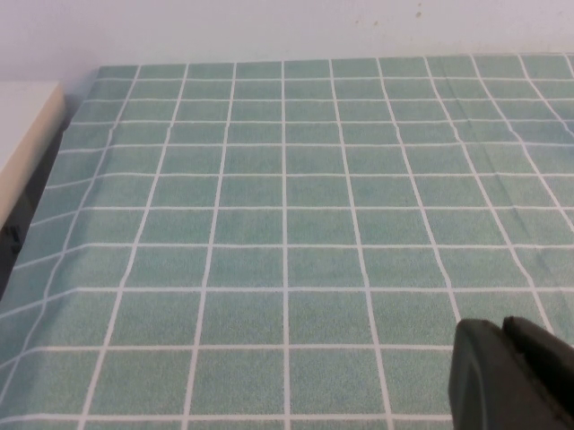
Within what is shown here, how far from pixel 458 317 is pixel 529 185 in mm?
153

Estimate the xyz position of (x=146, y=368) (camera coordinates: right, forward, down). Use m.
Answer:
(-0.075, 0.288, 0.078)

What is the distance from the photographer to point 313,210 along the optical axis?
15.37 inches

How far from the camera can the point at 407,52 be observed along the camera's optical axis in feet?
1.862

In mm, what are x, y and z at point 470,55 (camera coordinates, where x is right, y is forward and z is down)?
(189, 575, -174)

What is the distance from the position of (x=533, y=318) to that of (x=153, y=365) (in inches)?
8.47

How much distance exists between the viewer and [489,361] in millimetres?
94

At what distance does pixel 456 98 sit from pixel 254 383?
351mm

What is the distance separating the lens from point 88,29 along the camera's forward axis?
528mm

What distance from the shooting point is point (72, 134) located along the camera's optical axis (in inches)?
18.03

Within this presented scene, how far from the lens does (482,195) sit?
406mm

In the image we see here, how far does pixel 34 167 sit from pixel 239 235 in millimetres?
200

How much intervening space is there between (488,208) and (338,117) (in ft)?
0.522

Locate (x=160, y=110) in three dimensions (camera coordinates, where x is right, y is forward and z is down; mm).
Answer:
(-115, 490, -99)

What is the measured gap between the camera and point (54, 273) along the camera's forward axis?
0.339 metres

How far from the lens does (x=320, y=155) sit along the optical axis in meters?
0.444

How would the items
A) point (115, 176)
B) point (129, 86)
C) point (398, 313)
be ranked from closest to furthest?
1. point (398, 313)
2. point (115, 176)
3. point (129, 86)

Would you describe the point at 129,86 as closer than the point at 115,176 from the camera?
No

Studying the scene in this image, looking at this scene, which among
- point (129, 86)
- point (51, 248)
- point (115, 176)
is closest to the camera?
point (51, 248)

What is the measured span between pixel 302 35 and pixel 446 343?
14.14 inches

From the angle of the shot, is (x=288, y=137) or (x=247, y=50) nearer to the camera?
(x=288, y=137)

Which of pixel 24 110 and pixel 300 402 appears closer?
pixel 300 402

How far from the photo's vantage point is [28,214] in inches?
17.82
